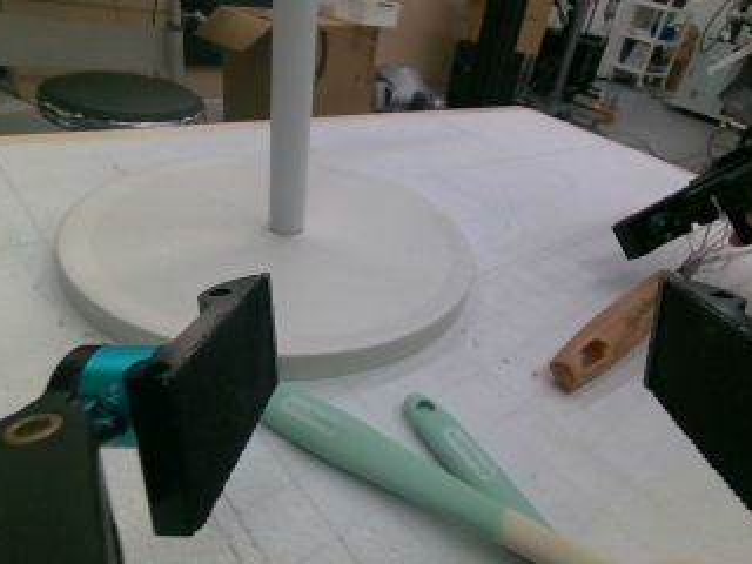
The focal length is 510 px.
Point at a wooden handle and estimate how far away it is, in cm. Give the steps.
Location: (612, 334)
Edge pixels: (602, 311), (632, 347)
Size in the image = sqrt((632 - 602)^2 + (347 - 311)^2) = 47 px
Real size ≈ 2.3 cm
Distance from the camera = focal length * real size / size in the image = 510 * 2.3 / 47 = 25.0 cm
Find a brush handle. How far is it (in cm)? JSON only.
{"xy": [301, 417], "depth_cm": 17.6}
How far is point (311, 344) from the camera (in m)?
0.203
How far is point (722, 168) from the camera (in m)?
0.312
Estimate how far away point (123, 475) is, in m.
0.153
